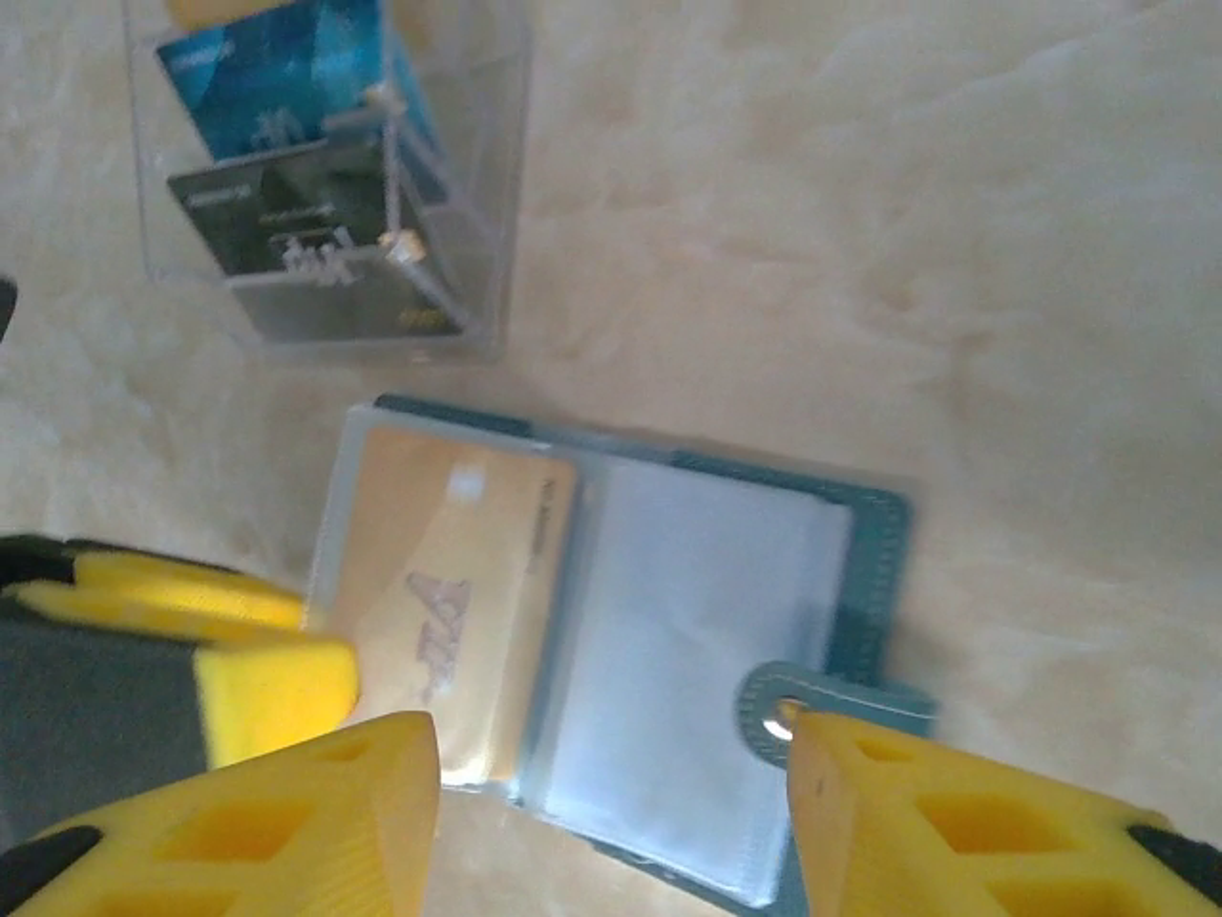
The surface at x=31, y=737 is 111 mm above the tabletop.
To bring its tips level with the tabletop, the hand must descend 93 mm.
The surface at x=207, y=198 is 43 mm above the tabletop.
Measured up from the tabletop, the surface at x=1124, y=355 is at 0 mm.
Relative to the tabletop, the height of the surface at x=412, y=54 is 39 mm.
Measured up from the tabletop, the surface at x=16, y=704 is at 113 mm.
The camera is 179 mm above the tabletop.
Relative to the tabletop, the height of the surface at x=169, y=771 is 94 mm.
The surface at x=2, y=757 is 113 mm above the tabletop.
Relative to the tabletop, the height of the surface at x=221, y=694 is 90 mm.
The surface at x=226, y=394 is 0 mm above the tabletop.
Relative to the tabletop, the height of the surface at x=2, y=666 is 115 mm.
